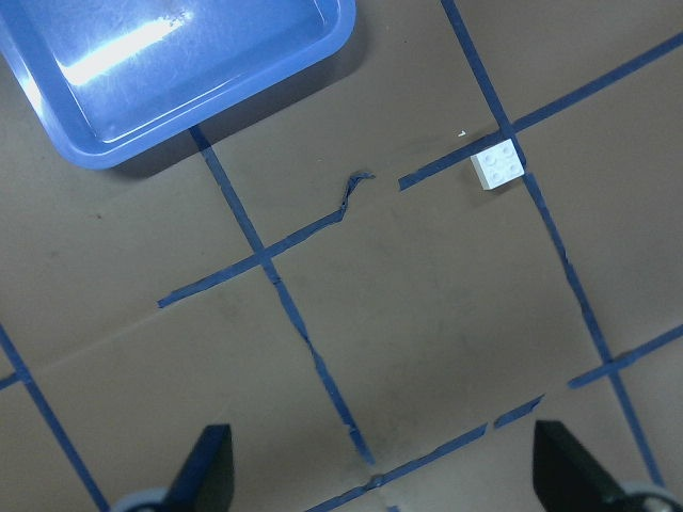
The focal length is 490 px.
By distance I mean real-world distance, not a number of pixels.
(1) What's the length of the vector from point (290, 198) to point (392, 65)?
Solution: 143 millimetres.
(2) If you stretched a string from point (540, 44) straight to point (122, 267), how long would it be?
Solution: 412 millimetres.
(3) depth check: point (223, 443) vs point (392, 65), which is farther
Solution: Point (392, 65).
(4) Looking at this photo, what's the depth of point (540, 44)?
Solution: 422 millimetres.
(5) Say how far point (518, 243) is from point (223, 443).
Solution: 364 millimetres.
